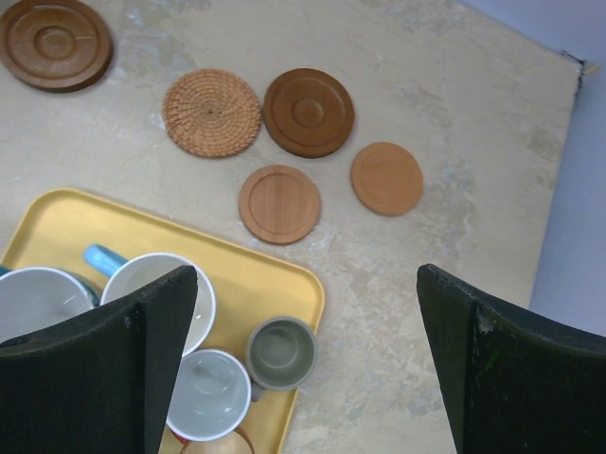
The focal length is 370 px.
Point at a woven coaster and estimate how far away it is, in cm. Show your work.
Pixel: (211, 109)
Opposite edges: (163, 113), (259, 113)
Span in pixels = 259 - 163 = 96 px
True span ≈ 10.6 cm
Distance = focal length · true span / span in pixels = 370 · 10.6 / 96 = 40.9 cm
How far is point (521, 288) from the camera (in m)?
0.46
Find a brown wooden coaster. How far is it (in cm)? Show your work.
Pixel: (308, 108)
Opposite edges: (263, 113), (353, 113)
Span in pixels = 353 - 263 = 90 px
True span ≈ 10.8 cm
Distance = focal length · true span / span in pixels = 370 · 10.8 / 90 = 44.4 cm
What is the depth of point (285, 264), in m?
0.40
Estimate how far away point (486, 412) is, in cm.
9.3
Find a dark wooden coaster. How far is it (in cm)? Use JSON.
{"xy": [55, 42], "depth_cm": 39.4}
